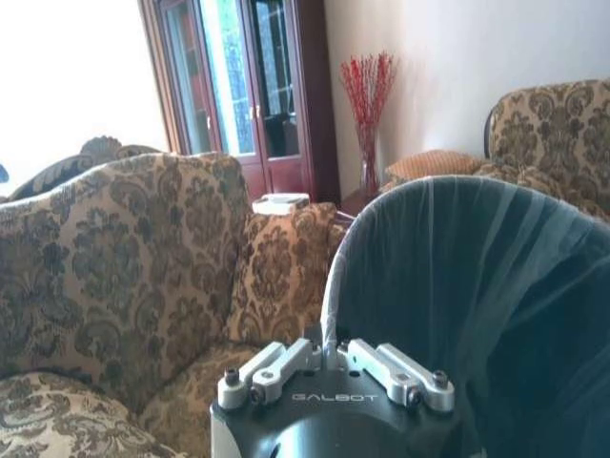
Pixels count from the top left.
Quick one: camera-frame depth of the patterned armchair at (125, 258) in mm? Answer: Approximately 980 mm
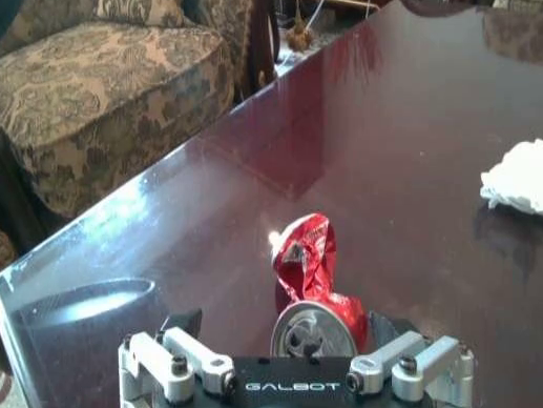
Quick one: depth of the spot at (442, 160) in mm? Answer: Approximately 388 mm
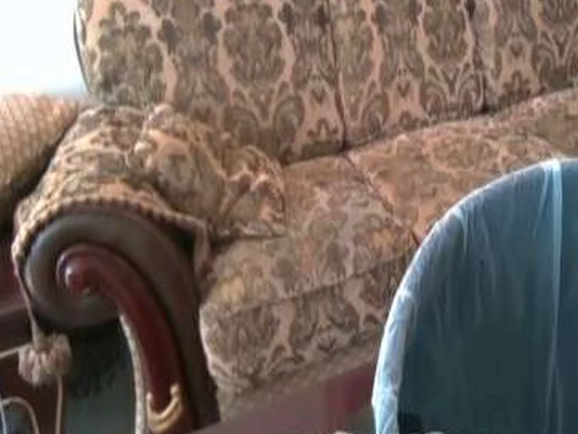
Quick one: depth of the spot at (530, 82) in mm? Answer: Approximately 1873 mm
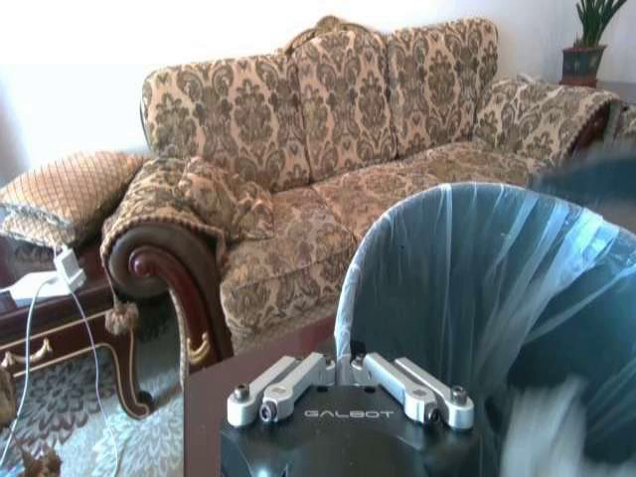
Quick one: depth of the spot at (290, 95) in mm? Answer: Approximately 1706 mm
